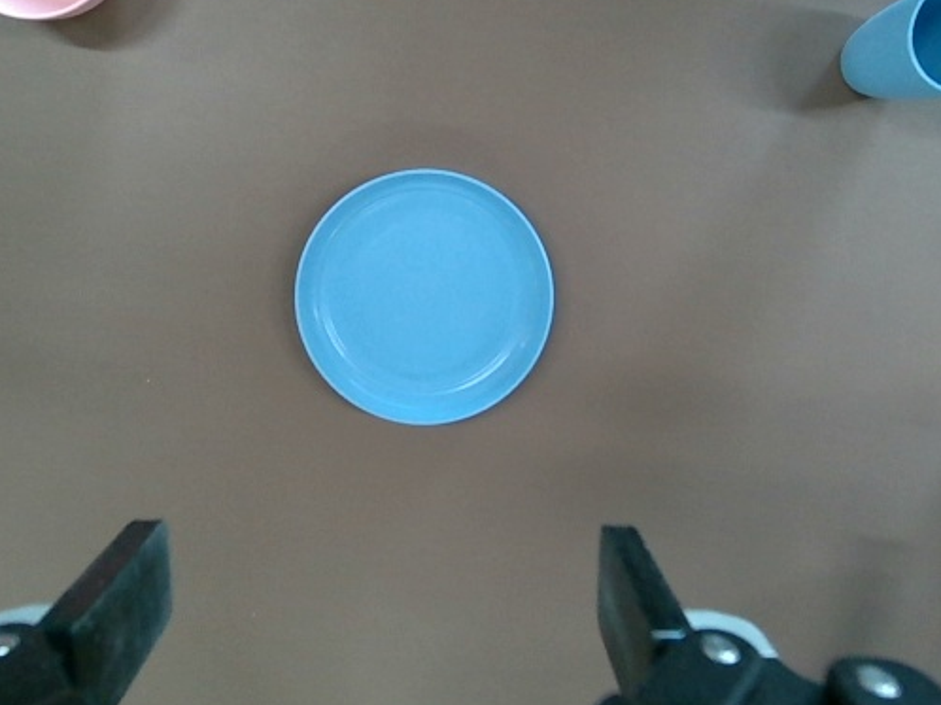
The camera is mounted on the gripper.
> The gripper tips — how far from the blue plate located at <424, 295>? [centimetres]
42.0 cm
